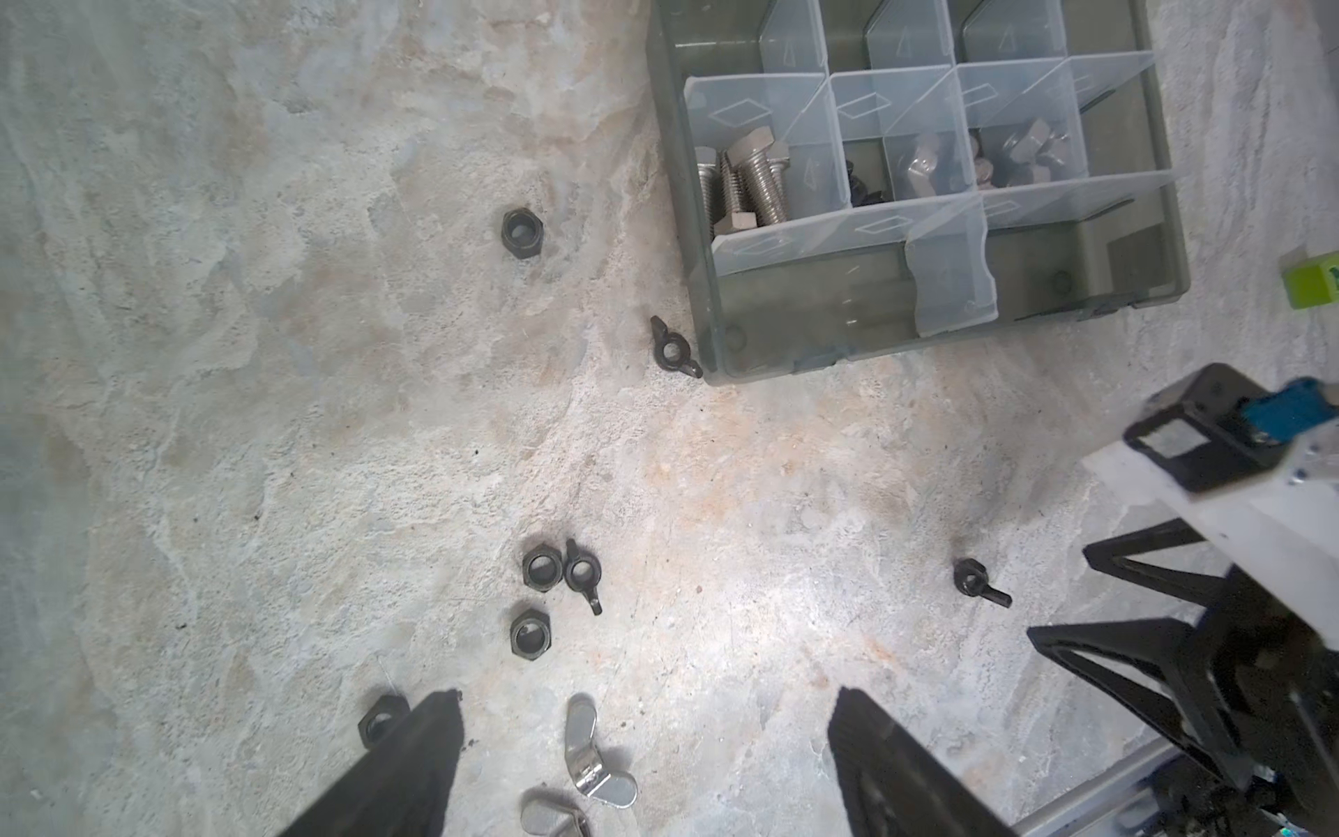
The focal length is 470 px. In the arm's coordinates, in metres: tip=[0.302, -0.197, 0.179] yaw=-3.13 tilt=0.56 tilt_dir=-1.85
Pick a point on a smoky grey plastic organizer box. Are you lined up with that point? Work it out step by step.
Smoky grey plastic organizer box: pixel (913, 91)
Going straight down, the gripper lands at: (588, 564)
Error right in the image ~ 0.176 m
Error up in the image ~ 0.244 m
Image right, in the arm's axes = (cos(yaw), sin(yaw)) = (cos(-3.13), sin(-3.13)) = (-1.000, -0.012)
Image up, in the arm's axes = (-sin(yaw), cos(yaw)) = (0.012, -1.000)
Move = error right * image right + error up * image up = 0.176 * (-1.000, -0.012) + 0.244 * (0.012, -1.000) = (-0.173, -0.246) m
Goal = tip + move = (0.302, -0.197) + (-0.173, -0.246) = (0.129, -0.443) m
Distance to move = sqrt((-0.173)**2 + (-0.246)**2) = 0.301 m
Lined up (within 0.02 m)? 0.301 >= 0.02, so no
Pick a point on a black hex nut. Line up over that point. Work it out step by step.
Black hex nut: pixel (388, 710)
Going straight down, the gripper lands at: (588, 564)
Error right in the image ~ -0.101 m
Error up in the image ~ -0.066 m
Image right, in the arm's axes = (cos(yaw), sin(yaw)) = (cos(-3.13), sin(-3.13)) = (-1.000, -0.012)
Image up, in the arm's axes = (-sin(yaw), cos(yaw)) = (0.012, -1.000)
Move = error right * image right + error up * image up = -0.101 * (-1.000, -0.012) + (-0.066) * (0.012, -1.000) = (0.100, 0.067) m
Goal = tip + move = (0.302, -0.197) + (0.100, 0.067) = (0.402, -0.130) m
Distance to move = sqrt(0.100**2 + 0.067**2) = 0.120 m
Lined up before moving (within 0.02 m)? 0.120 >= 0.02, so no
